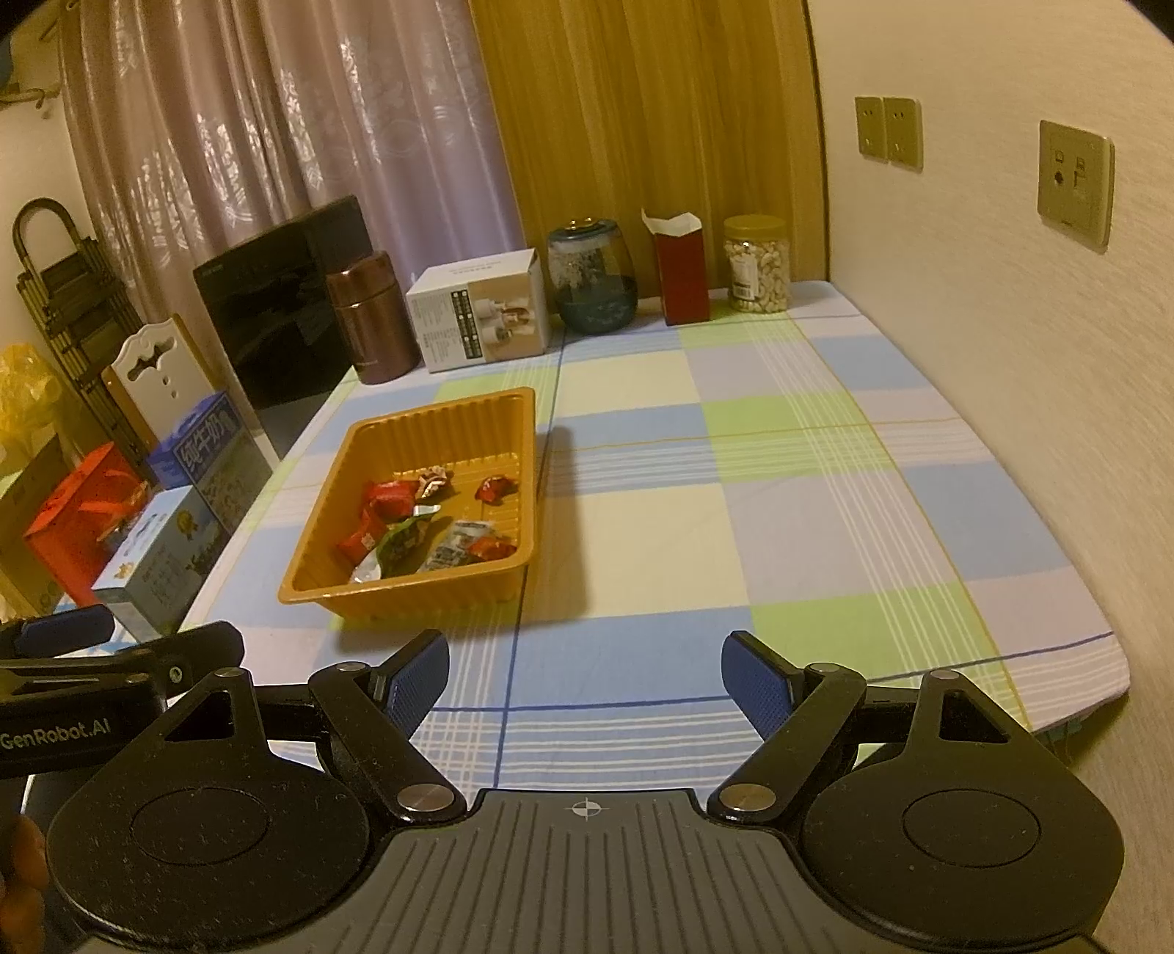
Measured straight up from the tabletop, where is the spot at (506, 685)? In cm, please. 0.0
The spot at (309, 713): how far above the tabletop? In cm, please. 24.8
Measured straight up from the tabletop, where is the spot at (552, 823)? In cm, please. 25.9
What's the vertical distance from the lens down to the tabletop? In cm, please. 31.8
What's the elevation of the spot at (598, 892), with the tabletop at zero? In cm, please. 26.3
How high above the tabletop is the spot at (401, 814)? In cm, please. 26.2
